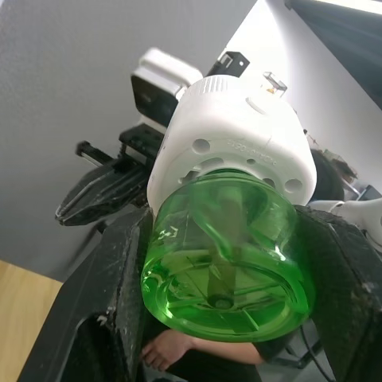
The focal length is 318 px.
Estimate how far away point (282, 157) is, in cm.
10.0
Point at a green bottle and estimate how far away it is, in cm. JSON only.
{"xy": [220, 267], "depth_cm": 7.4}
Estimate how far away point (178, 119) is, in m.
0.112
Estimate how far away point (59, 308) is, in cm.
6.0
